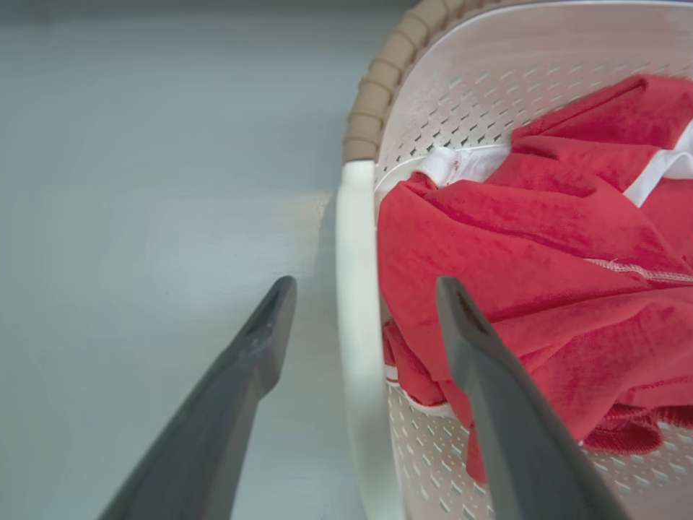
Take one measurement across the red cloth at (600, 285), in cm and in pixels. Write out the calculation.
True size ≈ 17.6 cm
Endpoints: (529, 125), (661, 420)
Apparent size = √((661 - 529)² + (420 - 125)²) = 323 px
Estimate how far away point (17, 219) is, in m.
0.21
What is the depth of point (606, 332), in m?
0.15
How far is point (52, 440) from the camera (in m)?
0.22
